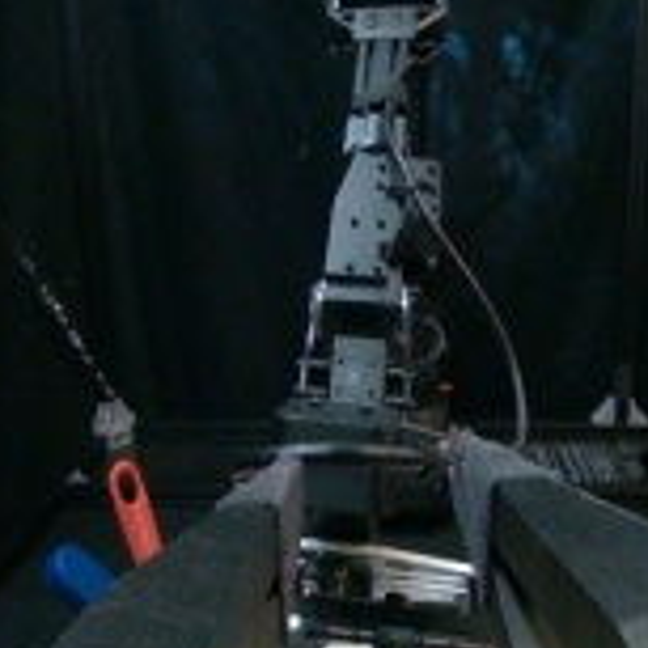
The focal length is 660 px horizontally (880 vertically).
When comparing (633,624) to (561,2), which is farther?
(561,2)

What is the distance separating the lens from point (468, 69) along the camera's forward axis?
2.247 ft

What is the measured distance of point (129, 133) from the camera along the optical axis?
0.71 m

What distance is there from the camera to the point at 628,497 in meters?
0.59

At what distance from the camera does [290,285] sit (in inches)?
28.54

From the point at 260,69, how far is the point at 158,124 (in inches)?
4.56

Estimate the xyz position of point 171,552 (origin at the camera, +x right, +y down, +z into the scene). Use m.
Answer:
(-0.023, 0.026, 0.099)

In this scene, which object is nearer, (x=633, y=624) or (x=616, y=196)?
(x=633, y=624)

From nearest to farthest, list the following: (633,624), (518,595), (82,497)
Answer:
1. (633,624)
2. (518,595)
3. (82,497)

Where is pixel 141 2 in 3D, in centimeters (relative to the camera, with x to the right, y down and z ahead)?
(-18.5, -24.6, 69.3)

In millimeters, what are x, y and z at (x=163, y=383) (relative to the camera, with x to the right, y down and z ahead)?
(-180, 51, 748)

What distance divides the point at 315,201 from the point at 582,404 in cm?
33.4

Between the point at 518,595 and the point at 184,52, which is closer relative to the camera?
the point at 518,595

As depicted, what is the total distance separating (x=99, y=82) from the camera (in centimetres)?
69.7

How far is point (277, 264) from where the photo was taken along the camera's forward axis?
0.72 m

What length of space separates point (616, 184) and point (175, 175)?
0.46 m

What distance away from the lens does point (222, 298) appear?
731 millimetres

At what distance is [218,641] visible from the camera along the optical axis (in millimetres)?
79

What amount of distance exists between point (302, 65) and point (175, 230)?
0.19 metres

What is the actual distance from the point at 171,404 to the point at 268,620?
0.66 m

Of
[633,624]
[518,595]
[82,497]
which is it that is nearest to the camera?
[633,624]

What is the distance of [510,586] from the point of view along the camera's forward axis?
0.12 metres

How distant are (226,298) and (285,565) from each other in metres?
0.61
